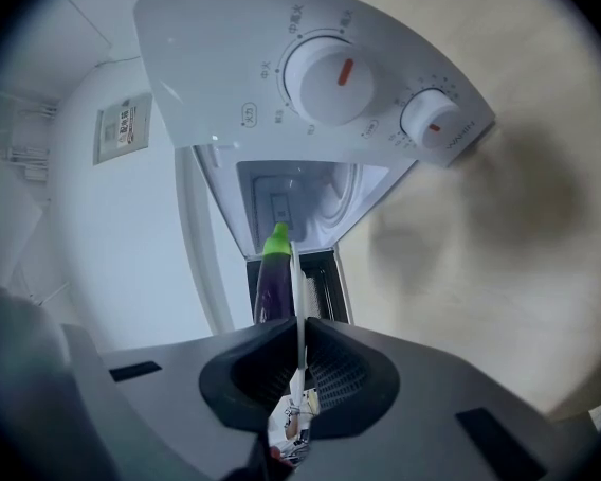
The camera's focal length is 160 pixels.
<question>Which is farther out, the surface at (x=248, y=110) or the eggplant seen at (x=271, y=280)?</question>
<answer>the eggplant seen at (x=271, y=280)</answer>
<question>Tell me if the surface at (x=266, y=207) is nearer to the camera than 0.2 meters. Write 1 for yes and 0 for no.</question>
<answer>0</answer>
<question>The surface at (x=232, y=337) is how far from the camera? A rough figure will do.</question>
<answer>0.07 meters</answer>
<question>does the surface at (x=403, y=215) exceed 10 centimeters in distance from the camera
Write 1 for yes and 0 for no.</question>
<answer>1</answer>
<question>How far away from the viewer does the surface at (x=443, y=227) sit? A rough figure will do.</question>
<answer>0.16 meters</answer>
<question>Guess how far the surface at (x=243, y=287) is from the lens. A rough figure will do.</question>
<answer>1.24 meters</answer>
